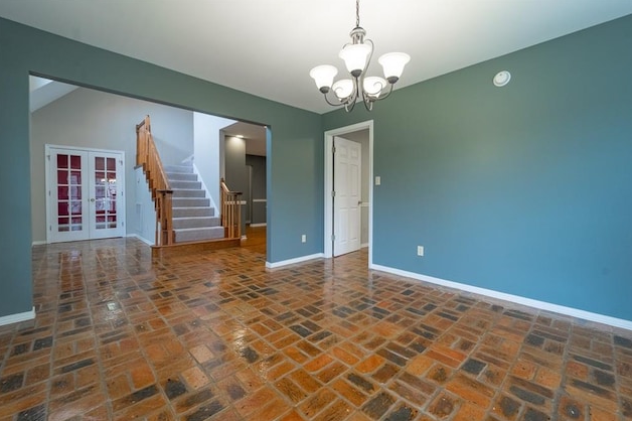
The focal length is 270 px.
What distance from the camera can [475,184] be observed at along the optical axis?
2.95m

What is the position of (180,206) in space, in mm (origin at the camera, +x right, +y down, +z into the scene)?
(-3021, -81, 5990)

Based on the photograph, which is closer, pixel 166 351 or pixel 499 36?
pixel 166 351

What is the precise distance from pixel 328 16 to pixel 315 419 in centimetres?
267

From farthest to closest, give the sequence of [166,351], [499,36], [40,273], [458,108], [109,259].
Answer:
[109,259]
[40,273]
[458,108]
[499,36]
[166,351]

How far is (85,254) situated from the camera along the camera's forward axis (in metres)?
4.77

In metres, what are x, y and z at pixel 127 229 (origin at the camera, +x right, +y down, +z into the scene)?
(-4.76, 0.47, 6.77)

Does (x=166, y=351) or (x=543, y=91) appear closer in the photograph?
(x=166, y=351)

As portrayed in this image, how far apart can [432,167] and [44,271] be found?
5.36m

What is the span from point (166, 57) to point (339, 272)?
3.23m

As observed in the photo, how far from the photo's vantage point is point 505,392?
4.89 ft

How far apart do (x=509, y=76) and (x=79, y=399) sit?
4152 mm

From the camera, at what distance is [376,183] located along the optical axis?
3808 millimetres

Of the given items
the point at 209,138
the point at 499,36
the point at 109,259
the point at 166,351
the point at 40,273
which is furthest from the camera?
the point at 209,138

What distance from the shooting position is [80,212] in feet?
20.3

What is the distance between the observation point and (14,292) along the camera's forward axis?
2.23m

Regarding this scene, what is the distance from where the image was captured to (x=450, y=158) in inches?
123

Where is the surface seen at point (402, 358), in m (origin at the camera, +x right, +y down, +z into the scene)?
(0.58, 0.99, 1.80)

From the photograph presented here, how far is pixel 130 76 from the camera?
2.73 metres

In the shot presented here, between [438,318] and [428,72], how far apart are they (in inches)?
104

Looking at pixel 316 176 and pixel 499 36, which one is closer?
pixel 499 36

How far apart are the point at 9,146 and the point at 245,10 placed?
2198 mm

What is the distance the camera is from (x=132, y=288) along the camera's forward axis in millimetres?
3078
